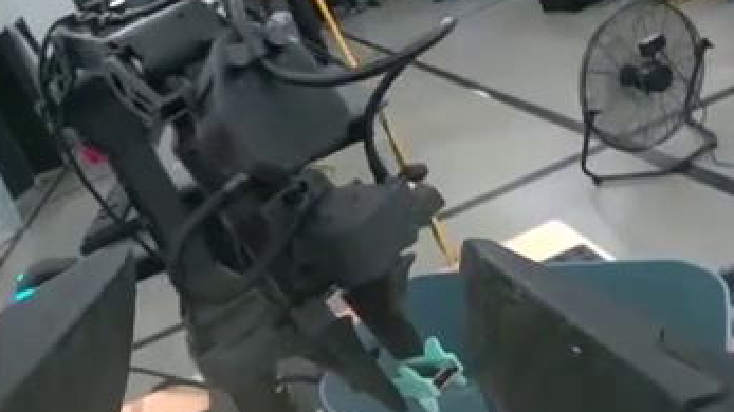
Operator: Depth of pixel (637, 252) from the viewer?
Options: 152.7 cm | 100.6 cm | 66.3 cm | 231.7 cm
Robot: 231.7 cm
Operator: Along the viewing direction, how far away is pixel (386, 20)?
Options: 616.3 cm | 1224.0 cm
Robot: 616.3 cm
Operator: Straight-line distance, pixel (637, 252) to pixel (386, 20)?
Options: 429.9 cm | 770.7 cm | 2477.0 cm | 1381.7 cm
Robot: 429.9 cm
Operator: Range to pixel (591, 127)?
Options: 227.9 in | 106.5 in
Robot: 106.5 in
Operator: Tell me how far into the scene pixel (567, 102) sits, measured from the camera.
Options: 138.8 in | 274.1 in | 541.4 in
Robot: 138.8 in
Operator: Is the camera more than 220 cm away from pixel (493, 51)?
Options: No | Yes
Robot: Yes
